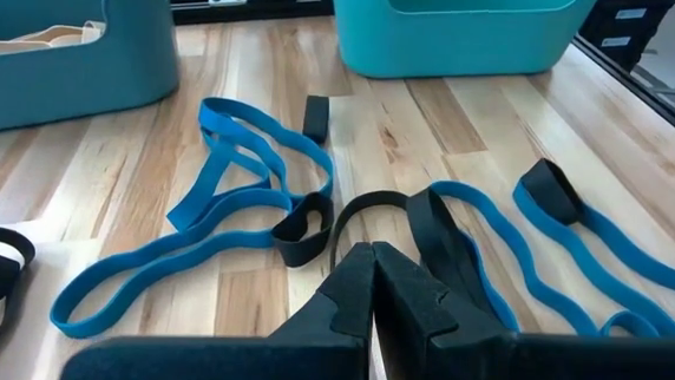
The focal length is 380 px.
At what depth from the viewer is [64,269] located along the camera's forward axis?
248mm

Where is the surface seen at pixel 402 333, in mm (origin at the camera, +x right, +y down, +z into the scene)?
(13, 28, 73)

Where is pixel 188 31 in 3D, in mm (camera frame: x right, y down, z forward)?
(-194, -206, 497)

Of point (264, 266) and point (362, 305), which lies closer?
point (362, 305)

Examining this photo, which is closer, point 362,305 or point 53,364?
point 362,305

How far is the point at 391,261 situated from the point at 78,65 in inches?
13.60

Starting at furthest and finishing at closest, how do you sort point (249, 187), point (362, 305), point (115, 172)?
point (115, 172)
point (249, 187)
point (362, 305)

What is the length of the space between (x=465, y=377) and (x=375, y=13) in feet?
1.16

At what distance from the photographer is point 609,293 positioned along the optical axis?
22.8 centimetres

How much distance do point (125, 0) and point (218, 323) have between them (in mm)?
258

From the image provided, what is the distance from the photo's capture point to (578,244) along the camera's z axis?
24.4cm

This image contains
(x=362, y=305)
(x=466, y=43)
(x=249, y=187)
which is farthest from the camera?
(x=466, y=43)

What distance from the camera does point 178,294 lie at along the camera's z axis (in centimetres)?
23.4

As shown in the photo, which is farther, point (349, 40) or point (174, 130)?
point (349, 40)

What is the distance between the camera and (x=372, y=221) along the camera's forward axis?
10.77 inches

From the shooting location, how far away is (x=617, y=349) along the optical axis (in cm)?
3.5

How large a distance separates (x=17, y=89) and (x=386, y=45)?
325 millimetres

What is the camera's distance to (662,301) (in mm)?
227

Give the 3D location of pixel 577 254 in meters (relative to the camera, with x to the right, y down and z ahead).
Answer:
(0.156, 0.042, 0.245)

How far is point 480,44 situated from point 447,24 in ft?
0.14

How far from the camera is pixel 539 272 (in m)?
0.24

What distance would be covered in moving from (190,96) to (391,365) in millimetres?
372

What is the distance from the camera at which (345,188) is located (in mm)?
297
